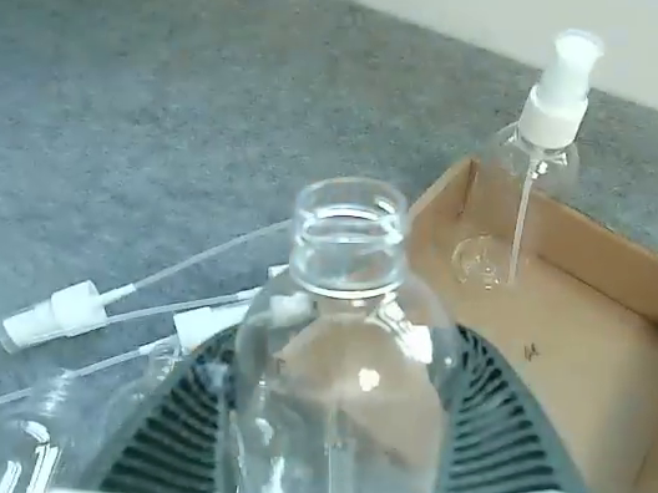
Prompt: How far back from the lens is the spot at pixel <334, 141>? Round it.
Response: 36 cm from the camera.

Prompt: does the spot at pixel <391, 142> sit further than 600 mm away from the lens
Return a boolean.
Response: false

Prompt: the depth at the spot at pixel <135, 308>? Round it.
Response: Somewhere near 28 cm.

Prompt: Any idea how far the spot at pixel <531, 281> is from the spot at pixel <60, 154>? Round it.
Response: That's roughly 28 cm.

